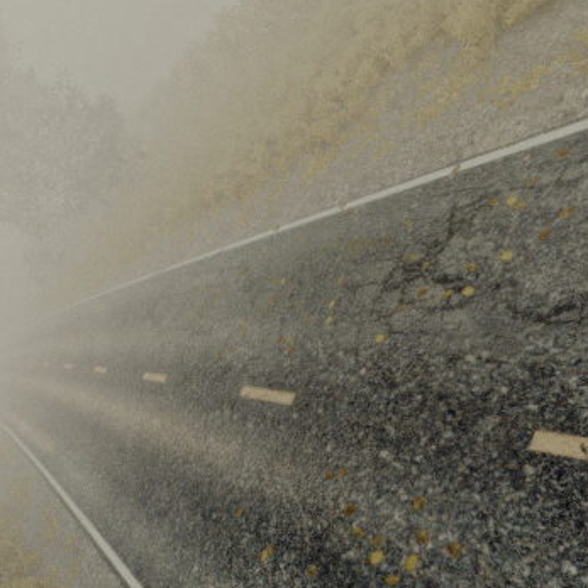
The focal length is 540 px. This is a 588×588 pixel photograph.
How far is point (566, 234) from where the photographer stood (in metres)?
5.80

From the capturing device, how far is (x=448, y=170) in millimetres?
8091

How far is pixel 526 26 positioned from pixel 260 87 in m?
12.1

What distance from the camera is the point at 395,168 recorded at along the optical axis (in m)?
9.52

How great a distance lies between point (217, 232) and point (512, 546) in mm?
12063

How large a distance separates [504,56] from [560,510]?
694cm

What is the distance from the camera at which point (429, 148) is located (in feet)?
29.9

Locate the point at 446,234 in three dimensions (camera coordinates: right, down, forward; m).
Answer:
(1.82, -0.68, 7.21)

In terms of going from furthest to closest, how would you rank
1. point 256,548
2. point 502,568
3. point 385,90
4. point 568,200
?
point 385,90
point 256,548
point 568,200
point 502,568

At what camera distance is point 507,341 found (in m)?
5.51

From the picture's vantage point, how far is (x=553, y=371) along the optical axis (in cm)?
497

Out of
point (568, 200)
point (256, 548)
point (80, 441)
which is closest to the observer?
point (568, 200)

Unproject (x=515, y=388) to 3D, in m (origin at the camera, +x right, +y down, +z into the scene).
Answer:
(1.94, 0.88, 5.13)

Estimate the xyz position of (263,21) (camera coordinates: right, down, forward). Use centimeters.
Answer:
(-137, -1037, 2237)

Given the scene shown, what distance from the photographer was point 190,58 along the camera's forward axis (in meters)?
29.3

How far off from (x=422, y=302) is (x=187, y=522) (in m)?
4.82

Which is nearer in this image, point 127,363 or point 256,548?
point 256,548

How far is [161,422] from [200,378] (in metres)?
1.36

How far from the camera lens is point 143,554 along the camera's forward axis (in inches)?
336

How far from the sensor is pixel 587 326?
5009 mm

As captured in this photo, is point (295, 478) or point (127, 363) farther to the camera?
point (127, 363)

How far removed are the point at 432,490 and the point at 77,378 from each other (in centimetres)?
1590
